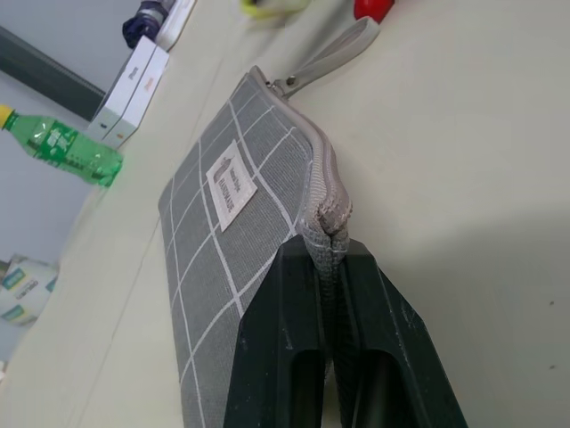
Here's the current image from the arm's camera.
From the camera's viewpoint, is the point at (212, 291) closer in than the point at (204, 48)? Answer in JSON.
Answer:
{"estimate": true}
By what amount is the point at (41, 155) deeper than the point at (241, 285) in centimetres? Answer in JSON.
Answer:
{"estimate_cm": 31.2}
Need depth of the point at (123, 339) from the camera. In centimetres, please. Answer in JSON.
Answer:
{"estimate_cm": 24.1}
Is the point at (334, 275) more distant from the camera than 11cm? Answer in JSON.
Answer:
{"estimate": false}
need distance the point at (204, 48) to the point at (41, 155)
In centimetres, please. Answer in JSON.
Answer:
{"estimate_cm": 25.0}
I'd like the distance from the camera to the point at (520, 325). In centimetres, please. Answer in JSON.
Answer:
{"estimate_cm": 7.9}
